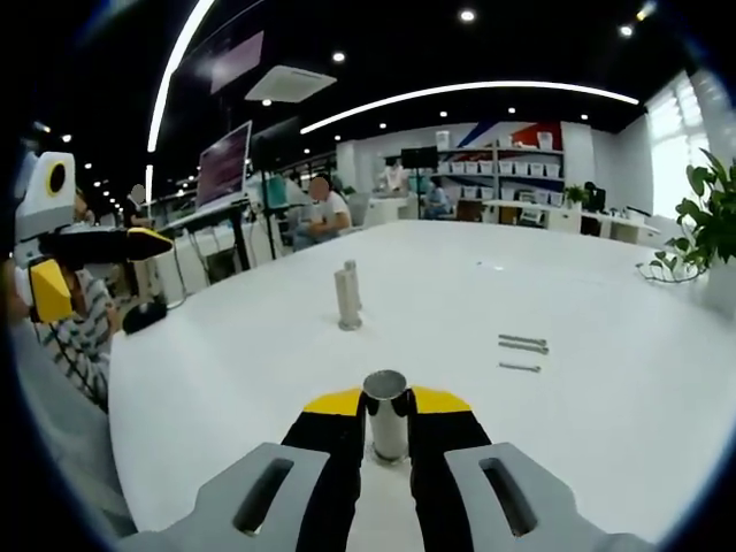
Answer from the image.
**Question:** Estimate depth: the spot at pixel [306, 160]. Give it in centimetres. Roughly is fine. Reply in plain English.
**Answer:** Somewhere near 565 centimetres.

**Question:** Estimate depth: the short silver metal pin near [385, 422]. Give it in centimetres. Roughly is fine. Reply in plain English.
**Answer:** Somewhere near 10 centimetres.

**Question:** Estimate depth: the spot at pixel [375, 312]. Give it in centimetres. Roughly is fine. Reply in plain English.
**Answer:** Somewhere near 30 centimetres.

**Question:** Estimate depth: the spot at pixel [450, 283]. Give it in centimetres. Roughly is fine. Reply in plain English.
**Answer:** Somewhere near 37 centimetres.

